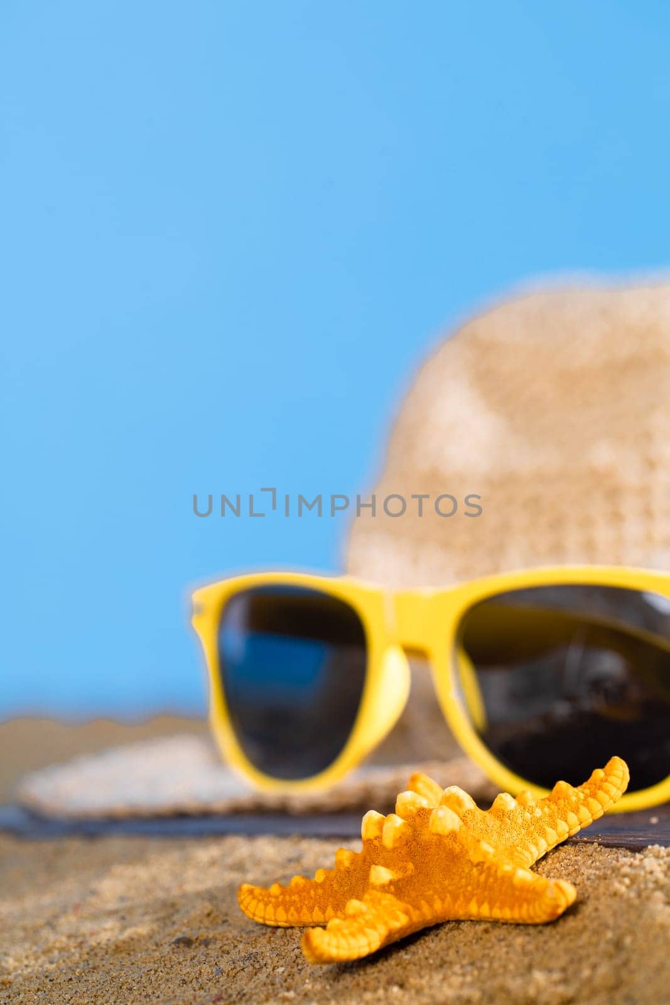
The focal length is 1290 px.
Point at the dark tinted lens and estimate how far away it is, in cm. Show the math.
Pixel: (291, 676)
Endpoints: (282, 586), (298, 777)
Apparent span = √((298 − 282)² + (777 − 586)²) = 192 px
Real span ≈ 5.0 cm
Depth = focal length × real span / apparent span = 1290 × 5.0 / 192 = 33.6 cm
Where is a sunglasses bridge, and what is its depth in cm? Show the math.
Pixel: (415, 618)
Endpoints: (408, 653), (421, 590)
Apparent span = √((421 − 408)² + (653 − 590)²) = 64 px
Real span ≈ 1.5 cm
Depth = focal length × real span / apparent span = 1290 × 1.5 / 64 = 30.2 cm
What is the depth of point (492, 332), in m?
0.407
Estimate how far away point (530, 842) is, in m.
0.176
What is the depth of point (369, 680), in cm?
31.9
